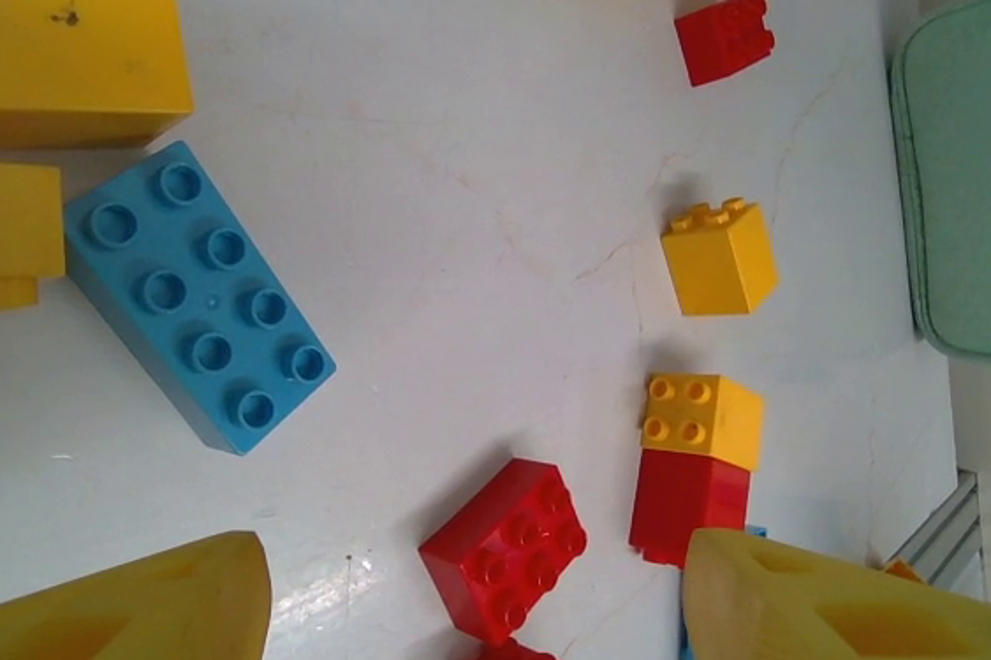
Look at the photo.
If the image is turned a quarter turn counterclockwise, does the oblong blue lego at <199, 296> end up higher or lower than the red square lego at <504, 548>?
A) lower
B) higher
A

A tight bounding box around the oblong blue lego at <199, 296> must grow to also include the red square lego at <504, 548>. Which side edge has to be pushed outward, the right or left one?
A) right
B) left
A

Which is safer from a crop that removes the top part of the photo, the red square lego at <504, 548> or the oblong blue lego at <199, 296>?
A) the red square lego
B) the oblong blue lego
A

